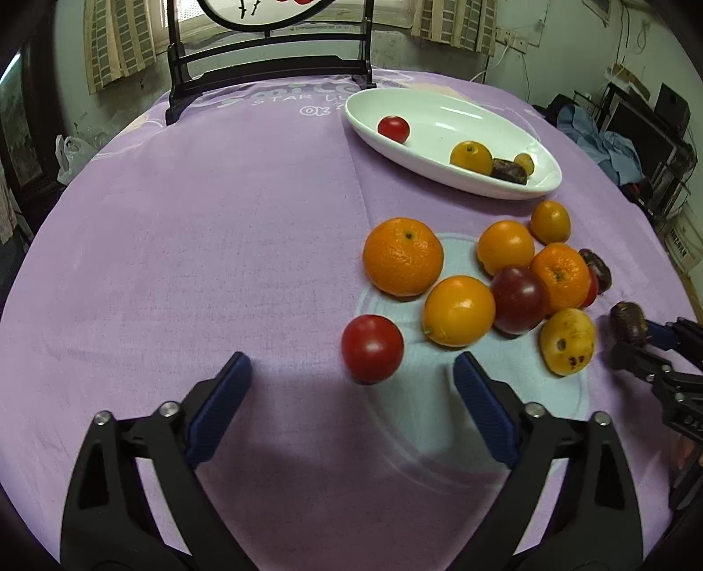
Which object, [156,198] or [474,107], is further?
[474,107]

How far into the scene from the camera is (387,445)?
103mm

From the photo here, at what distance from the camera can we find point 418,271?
131 millimetres

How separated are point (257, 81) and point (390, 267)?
1.500ft

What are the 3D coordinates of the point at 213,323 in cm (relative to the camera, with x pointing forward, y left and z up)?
(13.1, 7.4, -2.4)

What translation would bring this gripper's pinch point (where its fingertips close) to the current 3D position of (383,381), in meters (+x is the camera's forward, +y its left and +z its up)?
(-0.009, -0.016, -0.014)

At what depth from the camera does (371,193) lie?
7.89 inches

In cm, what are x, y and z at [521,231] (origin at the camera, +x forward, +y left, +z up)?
(14.3, -10.7, 3.0)

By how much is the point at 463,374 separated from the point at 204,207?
0.669 ft

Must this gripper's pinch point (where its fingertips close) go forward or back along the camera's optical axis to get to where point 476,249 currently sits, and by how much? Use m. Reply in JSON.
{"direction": "forward", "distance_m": 0.038}

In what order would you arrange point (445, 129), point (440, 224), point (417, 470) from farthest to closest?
point (445, 129)
point (440, 224)
point (417, 470)

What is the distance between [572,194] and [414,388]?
31.8 centimetres

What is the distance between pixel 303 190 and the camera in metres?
0.198

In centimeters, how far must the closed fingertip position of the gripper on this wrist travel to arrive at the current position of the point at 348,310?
2.2

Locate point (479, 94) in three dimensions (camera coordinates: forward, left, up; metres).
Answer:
(0.415, -0.265, 0.381)

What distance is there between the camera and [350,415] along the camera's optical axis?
11.1 cm

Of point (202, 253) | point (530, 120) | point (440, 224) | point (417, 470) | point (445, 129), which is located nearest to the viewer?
point (417, 470)

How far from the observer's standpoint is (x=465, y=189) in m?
0.194

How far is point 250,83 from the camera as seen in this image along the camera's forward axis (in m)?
0.389

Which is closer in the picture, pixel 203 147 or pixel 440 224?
pixel 440 224

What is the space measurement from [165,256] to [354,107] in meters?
0.239

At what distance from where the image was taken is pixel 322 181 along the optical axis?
205mm

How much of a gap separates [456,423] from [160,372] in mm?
153

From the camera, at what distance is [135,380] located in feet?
0.347

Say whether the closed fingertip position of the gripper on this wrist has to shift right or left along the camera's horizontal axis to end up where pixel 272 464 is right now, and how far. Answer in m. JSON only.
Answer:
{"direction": "left", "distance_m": 0.034}

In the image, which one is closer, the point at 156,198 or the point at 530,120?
the point at 156,198

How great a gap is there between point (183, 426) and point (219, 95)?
1.759 ft
